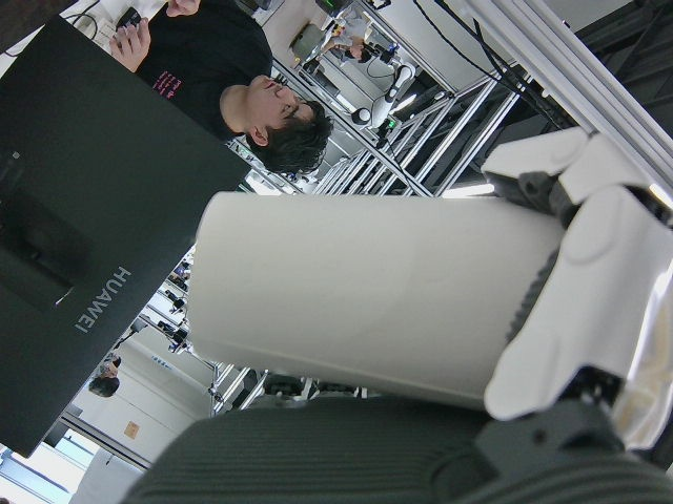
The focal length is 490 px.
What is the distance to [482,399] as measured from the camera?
11.2 centimetres

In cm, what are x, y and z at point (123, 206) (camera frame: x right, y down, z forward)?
(-28.2, -6.5, 64.0)

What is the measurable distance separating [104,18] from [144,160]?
0.468m

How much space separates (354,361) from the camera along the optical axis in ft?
0.387

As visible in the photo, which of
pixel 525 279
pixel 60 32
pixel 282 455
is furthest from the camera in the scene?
pixel 60 32

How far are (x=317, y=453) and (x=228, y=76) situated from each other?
4.542 feet

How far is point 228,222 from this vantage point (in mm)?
131

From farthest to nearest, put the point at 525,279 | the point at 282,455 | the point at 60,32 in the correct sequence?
the point at 60,32, the point at 525,279, the point at 282,455

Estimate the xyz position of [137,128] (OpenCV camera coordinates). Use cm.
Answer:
(-26.0, -16.5, 63.1)

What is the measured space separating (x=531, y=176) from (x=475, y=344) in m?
0.039

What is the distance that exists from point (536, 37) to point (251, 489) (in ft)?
2.018

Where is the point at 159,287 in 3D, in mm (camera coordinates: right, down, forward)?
(-245, 43, 667)

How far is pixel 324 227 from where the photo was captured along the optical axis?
0.125 m

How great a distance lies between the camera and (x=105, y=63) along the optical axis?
624 millimetres

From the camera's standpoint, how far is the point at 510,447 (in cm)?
7.4

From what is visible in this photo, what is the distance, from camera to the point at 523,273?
11.1cm

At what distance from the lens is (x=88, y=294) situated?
65.1 cm

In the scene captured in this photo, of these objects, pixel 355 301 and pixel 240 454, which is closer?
pixel 240 454

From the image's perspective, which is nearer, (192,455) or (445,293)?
(192,455)

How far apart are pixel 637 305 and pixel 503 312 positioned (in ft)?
0.107

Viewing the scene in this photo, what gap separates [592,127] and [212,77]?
3.349 ft

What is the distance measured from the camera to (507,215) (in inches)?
4.62
